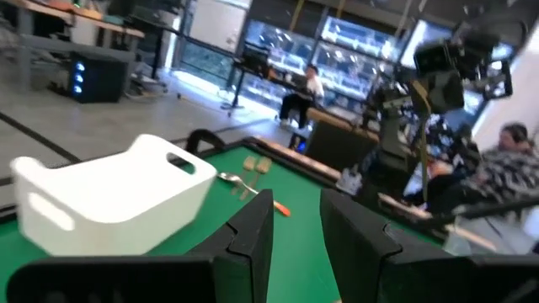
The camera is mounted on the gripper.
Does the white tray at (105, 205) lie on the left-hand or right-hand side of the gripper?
Left.

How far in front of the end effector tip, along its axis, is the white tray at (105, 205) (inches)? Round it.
~9 in.

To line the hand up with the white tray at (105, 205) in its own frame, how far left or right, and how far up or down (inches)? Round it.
Left 9 in / down 5 in.

